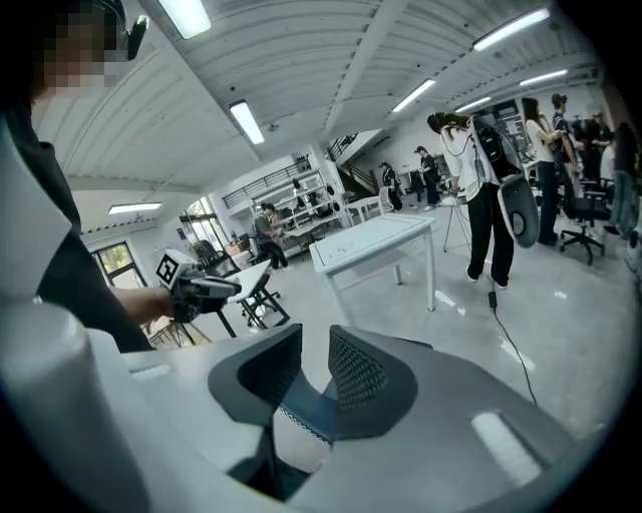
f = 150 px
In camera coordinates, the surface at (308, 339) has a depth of 1.328 m.
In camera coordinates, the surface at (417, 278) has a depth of 1.452 m.
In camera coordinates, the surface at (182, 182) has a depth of 2.544 m.
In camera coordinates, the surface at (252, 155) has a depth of 2.896 m.
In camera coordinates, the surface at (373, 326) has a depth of 1.183 m.
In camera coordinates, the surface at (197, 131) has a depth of 1.477 m.
